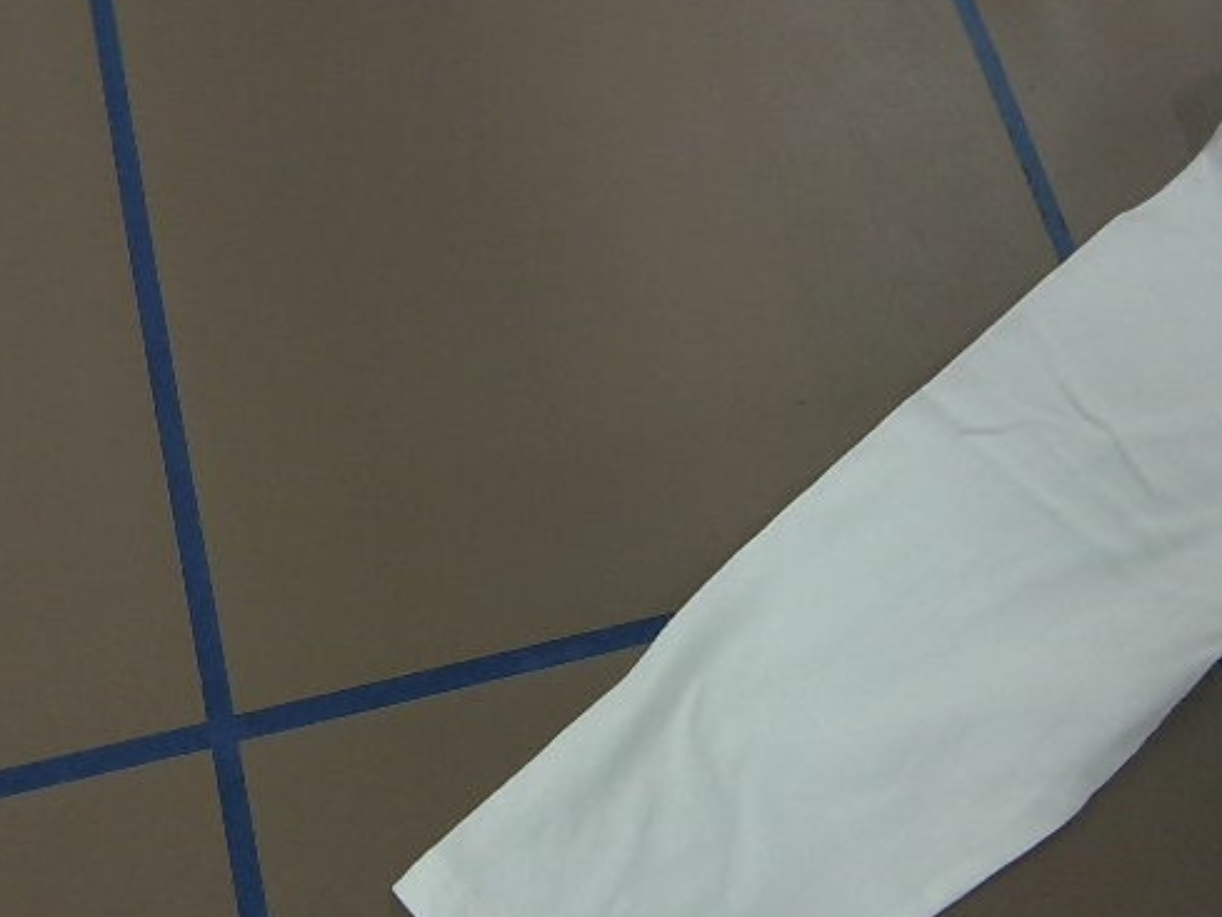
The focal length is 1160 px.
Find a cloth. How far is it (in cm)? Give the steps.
Position in the image: (903, 685)
Opposite edges: (863, 440), (1149, 734)
Size in the image = sqrt((1149 - 863)^2 + (734 - 440)^2) = 410 px
Real size ≈ 16.1 cm
Depth = focal length * real size / size in the image = 1160 * 16.1 / 410 = 45.6 cm
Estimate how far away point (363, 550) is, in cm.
46.1
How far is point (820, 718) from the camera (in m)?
0.454
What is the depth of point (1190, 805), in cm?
45.8
